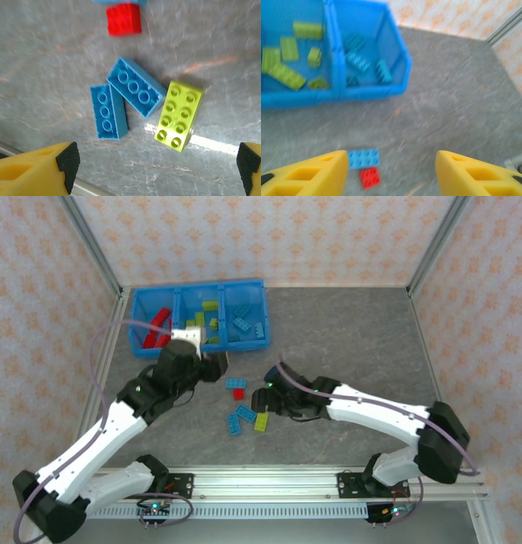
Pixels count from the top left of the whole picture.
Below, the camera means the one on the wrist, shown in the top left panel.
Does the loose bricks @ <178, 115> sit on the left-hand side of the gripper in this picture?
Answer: No.
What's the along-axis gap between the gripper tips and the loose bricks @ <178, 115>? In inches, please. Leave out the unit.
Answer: 3
